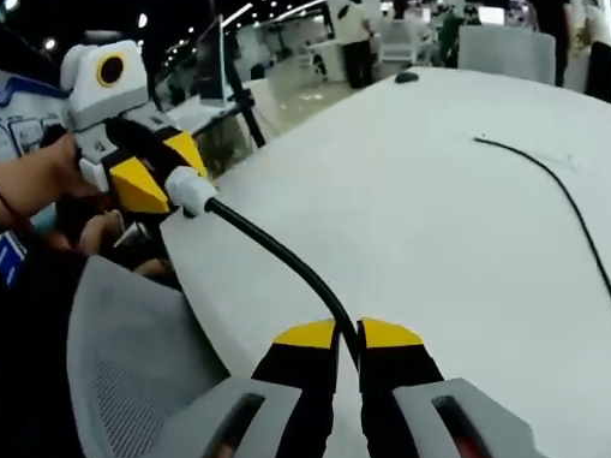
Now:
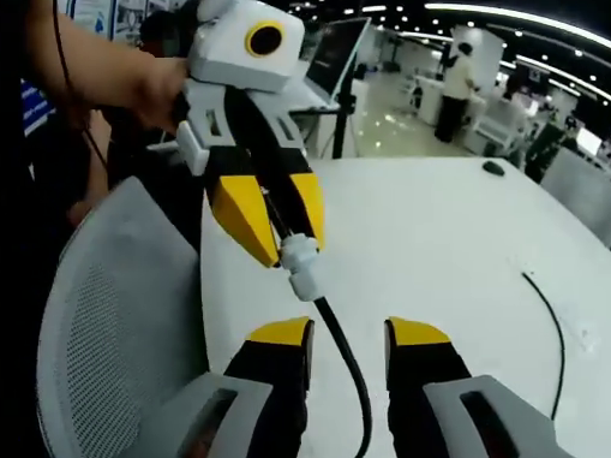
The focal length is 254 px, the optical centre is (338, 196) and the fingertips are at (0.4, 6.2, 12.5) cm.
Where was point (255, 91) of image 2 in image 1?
[126, 112]
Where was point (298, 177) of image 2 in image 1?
[170, 140]
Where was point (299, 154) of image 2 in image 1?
[170, 128]
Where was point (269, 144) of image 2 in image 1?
[145, 138]
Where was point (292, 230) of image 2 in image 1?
[170, 172]
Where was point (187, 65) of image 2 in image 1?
[72, 128]
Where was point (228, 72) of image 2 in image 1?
[98, 109]
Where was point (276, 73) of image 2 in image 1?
[133, 88]
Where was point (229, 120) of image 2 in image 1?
[111, 138]
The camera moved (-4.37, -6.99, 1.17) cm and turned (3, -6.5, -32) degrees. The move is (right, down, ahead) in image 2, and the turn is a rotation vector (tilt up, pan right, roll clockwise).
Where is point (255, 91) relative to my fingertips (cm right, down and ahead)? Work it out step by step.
Same point in image 1: (126, 112)
Lens distortion: too large to triangulate
Depth ≈ 17.4 cm
Right of the camera ≈ -6.4 cm
Down from the camera ≈ -7.9 cm
From the fingertips = (right, down, depth) - fingertips = (-6.4, -7.9, 17.4) - (0.4, 6.2, 12.5) = (-6.8, -14.1, 4.9) cm
Between the fingers? no
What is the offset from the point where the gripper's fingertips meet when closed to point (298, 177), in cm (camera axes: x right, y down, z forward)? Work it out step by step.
Same point in image 1: (170, 140)
Lens distortion: too large to triangulate
Depth ≈ 15.0 cm
Right of the camera = (x - centre x) × depth / focal length = (298 - 338) × 15.0 / 254 = -2.4 cm
Down from the camera = (y - centre y) × depth / focal length = (177 - 196) × 15.0 / 254 = -1.1 cm
From the fingertips = (right, down, depth) - fingertips = (-2.4, -1.1, 15.0) - (0.4, 6.2, 12.5) = (-2.8, -7.3, 2.5) cm
Between the fingers? no
